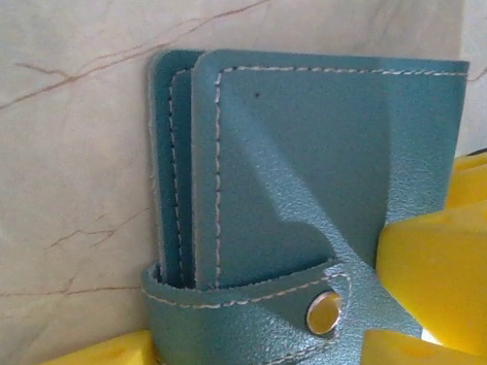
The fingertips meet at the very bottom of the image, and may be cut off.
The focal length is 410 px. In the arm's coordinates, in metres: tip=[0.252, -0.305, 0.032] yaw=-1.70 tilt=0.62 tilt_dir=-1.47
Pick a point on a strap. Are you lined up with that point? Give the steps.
Strap: pixel (246, 314)
Spot straight below the gripper: (262, 351)
Gap right in the picture ≈ -0.009 m
Gap up in the picture ≈ 0.017 m
Picture right, in the arm's axes = (cos(yaw), sin(yaw)) = (cos(-1.70), sin(-1.70)) = (-0.129, -0.992)
Picture up, in the arm's axes = (-sin(yaw), cos(yaw)) = (0.992, -0.129)
Move = gap right × picture right + gap up × picture up = -0.009 × (-0.129, -0.992) + 0.017 × (0.992, -0.129) = (0.018, 0.007) m
New position = tip + move = (0.252, -0.305) + (0.018, 0.007) = (0.270, -0.298) m
Length of the move = √(0.018² + 0.007²) = 0.019 m
Lined up (within 0.02 m)? 0.019 < 0.02, so yes
